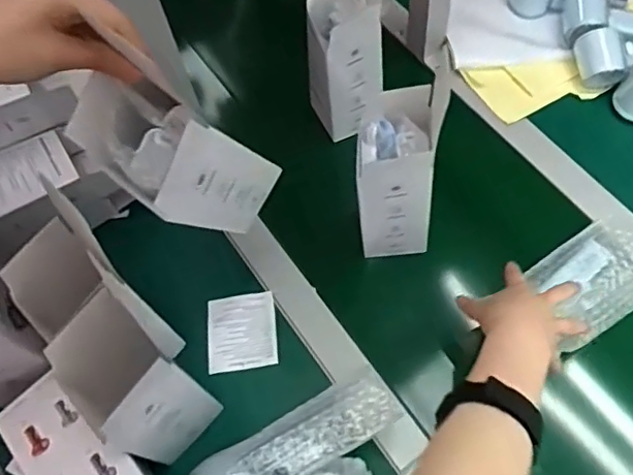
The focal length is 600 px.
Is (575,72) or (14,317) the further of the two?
(575,72)

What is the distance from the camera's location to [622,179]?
2.442ft

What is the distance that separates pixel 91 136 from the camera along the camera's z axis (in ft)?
1.346

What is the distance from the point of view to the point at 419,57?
80.0 centimetres

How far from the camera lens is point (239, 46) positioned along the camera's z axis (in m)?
1.144

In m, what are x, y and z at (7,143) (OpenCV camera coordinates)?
(-0.287, -0.089, 0.594)

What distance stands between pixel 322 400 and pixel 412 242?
0.202m

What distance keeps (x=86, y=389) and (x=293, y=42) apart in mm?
812

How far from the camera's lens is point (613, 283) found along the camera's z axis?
23.11 inches

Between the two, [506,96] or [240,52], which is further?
[240,52]

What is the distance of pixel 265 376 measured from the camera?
2.047 ft

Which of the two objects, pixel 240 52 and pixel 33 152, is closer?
pixel 33 152

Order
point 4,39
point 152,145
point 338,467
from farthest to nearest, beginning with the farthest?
point 338,467, point 152,145, point 4,39

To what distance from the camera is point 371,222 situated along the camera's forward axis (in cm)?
59.6

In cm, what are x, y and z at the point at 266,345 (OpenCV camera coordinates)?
(-5.0, 11.2, 63.5)

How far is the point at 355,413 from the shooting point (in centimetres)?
51.2

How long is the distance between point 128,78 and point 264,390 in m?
0.343

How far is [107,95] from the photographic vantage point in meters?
0.390

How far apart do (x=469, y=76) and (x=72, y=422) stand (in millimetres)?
597

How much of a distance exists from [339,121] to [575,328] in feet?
1.175

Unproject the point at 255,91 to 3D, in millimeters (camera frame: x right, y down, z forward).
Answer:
(-119, -294, 1220)

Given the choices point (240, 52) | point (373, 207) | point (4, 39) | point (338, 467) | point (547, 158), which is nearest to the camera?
point (4, 39)

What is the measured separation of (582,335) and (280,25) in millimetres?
799
